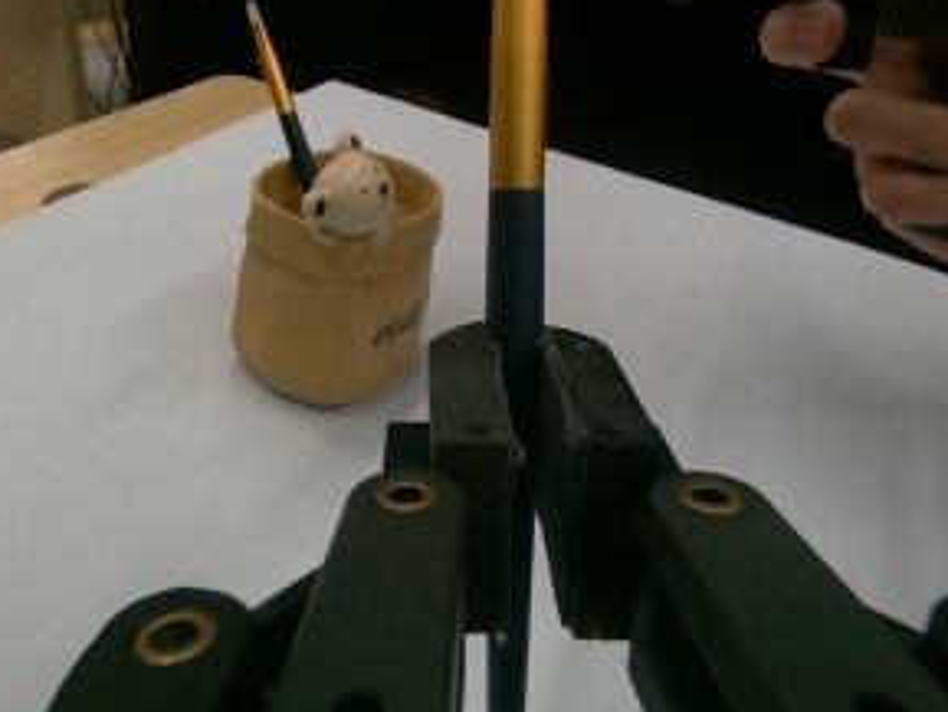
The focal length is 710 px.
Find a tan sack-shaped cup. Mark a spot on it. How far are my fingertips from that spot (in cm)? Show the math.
Where the fingertips would meet: at (505, 389), depth ≈ 11.2 cm
Tan sack-shaped cup: at (329, 300), depth ≈ 25.6 cm
Forward = object depth − fingertip depth = 25.6 − 11.2 = 14.4 cm
Right of the fingertips ≈ -5.0 cm
Down from the fingertips ≈ -2.9 cm
Distance = √(forward² + right² + down²) = √(14.4² + (-5.0)² + (-2.9)²) = 15.5 cm
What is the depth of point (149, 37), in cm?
137.1
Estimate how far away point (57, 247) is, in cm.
34.3
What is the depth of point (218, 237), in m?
0.372
